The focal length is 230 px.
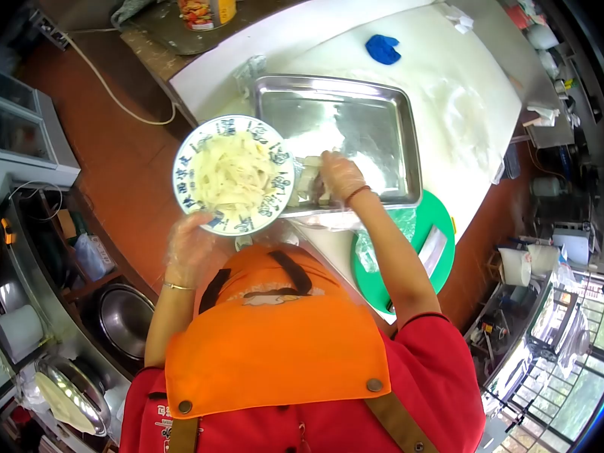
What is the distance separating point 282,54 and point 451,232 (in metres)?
0.785

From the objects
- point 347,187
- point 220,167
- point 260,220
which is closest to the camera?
point 220,167

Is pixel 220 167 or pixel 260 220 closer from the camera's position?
pixel 220 167

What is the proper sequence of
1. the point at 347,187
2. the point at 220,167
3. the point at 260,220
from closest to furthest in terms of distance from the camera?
the point at 220,167 → the point at 260,220 → the point at 347,187

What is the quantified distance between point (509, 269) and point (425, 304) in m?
2.191

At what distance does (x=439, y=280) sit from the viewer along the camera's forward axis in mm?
700

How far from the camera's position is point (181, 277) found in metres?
0.347

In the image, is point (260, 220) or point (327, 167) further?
point (327, 167)

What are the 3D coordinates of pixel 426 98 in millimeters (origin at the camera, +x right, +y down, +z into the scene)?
(481, -492, 700)

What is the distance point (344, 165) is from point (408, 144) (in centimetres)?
27.1

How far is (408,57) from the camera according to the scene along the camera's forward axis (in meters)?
0.689

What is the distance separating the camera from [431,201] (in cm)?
65.8

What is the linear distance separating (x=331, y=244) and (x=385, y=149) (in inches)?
12.35

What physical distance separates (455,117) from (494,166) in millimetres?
325

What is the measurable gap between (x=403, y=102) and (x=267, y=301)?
0.635 metres

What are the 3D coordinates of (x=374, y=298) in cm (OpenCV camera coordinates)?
(21.5, 21.2, 63.9)

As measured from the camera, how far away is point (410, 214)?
57.9 centimetres

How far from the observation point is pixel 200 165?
14.19 inches

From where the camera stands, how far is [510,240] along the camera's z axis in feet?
5.512

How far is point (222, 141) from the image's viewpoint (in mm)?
345

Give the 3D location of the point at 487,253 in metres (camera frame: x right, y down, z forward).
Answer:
(1.759, 0.248, 1.661)

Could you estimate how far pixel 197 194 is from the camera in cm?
35.8
